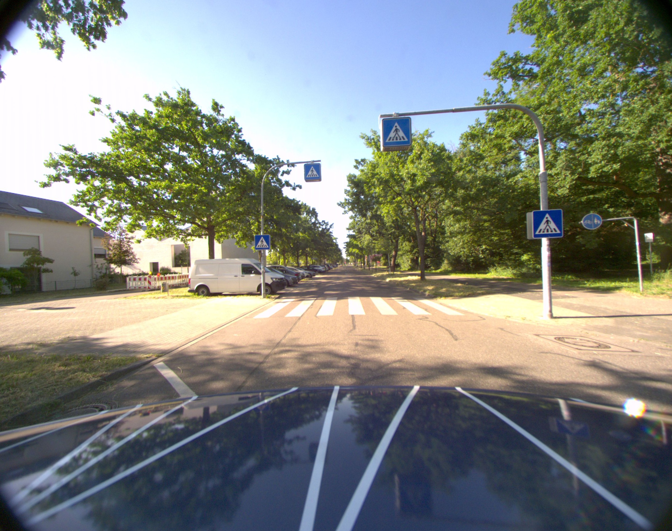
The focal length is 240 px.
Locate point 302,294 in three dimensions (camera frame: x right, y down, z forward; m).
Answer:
(-2.06, 1.55, 13.95)

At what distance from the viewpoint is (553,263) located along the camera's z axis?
16.8 metres

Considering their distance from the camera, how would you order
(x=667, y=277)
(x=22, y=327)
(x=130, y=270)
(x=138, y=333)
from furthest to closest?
(x=130, y=270), (x=667, y=277), (x=22, y=327), (x=138, y=333)

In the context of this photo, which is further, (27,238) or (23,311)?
(27,238)

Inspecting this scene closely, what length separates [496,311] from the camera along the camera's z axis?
26.8 ft

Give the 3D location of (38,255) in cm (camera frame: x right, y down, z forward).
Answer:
(-2553, -108, 2017)

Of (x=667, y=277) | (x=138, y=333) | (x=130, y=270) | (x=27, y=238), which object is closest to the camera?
(x=138, y=333)

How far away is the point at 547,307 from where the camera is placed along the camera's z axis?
26.9 ft

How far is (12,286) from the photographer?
20.3 meters

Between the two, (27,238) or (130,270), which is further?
(130,270)

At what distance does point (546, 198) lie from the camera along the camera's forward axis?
16435 millimetres

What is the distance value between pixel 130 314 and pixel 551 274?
24113mm

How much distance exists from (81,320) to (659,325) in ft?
56.4

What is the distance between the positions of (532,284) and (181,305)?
60.7ft

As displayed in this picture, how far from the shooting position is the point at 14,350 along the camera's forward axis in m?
5.20

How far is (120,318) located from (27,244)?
79.3ft

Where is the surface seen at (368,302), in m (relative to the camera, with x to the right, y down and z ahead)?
(1.36, 1.48, 10.20)

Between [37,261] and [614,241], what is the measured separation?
145 feet

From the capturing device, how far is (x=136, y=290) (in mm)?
18163

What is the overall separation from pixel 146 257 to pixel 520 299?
190 ft

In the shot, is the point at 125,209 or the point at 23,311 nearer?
the point at 23,311

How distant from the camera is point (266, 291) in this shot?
39.8 ft

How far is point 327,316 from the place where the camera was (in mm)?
7682
